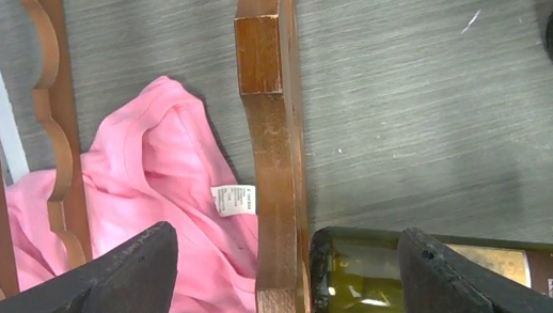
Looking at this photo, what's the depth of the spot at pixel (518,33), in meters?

approximately 0.398m

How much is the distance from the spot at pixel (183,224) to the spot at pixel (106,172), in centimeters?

approximately 8.2cm

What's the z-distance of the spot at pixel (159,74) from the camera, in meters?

approximately 0.428m

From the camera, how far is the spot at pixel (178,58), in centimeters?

approximately 42.5cm

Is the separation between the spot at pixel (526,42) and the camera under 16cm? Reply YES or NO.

NO

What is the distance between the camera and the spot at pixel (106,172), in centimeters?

approximately 40.9cm

